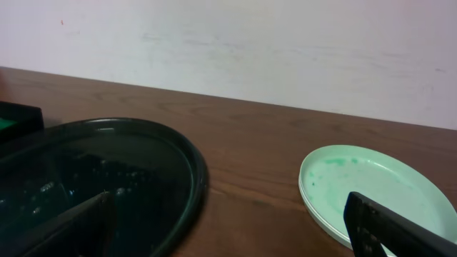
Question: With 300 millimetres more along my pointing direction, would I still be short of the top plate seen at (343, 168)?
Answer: no

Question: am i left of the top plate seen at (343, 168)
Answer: yes

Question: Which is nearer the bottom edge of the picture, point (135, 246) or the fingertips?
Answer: point (135, 246)

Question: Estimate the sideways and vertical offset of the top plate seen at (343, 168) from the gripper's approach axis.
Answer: 183 millimetres to the right; 138 millimetres down

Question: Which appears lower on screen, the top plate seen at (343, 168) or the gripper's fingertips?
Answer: the gripper's fingertips

